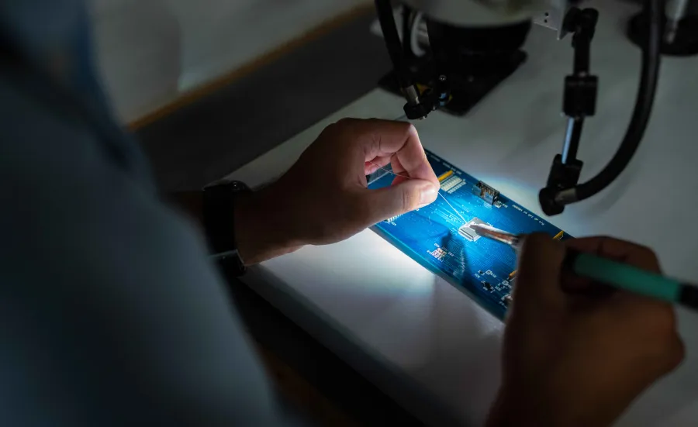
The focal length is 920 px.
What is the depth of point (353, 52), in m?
0.906
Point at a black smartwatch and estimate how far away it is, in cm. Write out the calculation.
Position in the image: (223, 224)
Edges: (219, 184), (228, 273)
Apparent size = sqrt((228 - 219)^2 + (273 - 184)^2) = 89 px
Real size: about 6.5 cm
Distance = focal length * real size / apparent size = 920 * 6.5 / 89 = 67.2 cm
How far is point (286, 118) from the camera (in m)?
0.833
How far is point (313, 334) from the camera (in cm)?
65.1
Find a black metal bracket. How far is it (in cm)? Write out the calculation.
Position in the image: (574, 108)
Edges: (557, 214), (588, 9)
Apparent size = sqrt((588 - 557)^2 + (214 - 9)^2) = 207 px
Real size: about 12.6 cm
Distance = focal length * real size / apparent size = 920 * 12.6 / 207 = 56.0 cm
